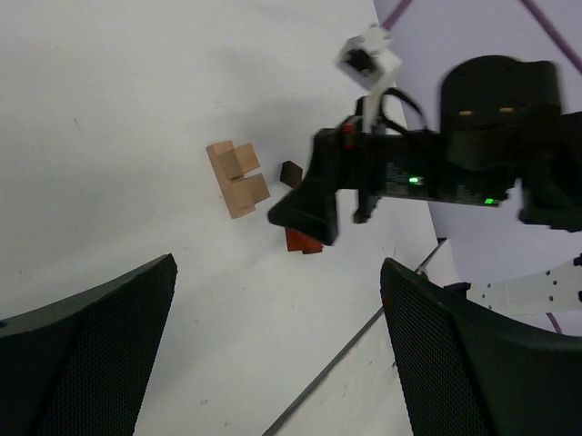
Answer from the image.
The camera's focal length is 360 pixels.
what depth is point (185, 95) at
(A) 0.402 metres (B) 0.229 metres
A
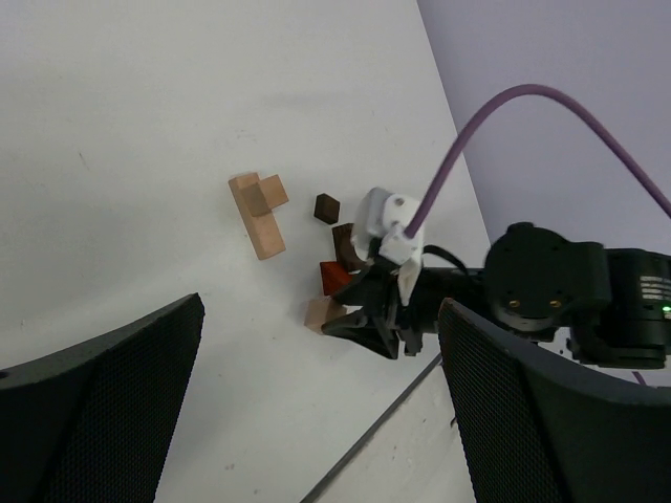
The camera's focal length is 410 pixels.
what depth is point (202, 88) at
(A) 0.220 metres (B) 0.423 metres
B
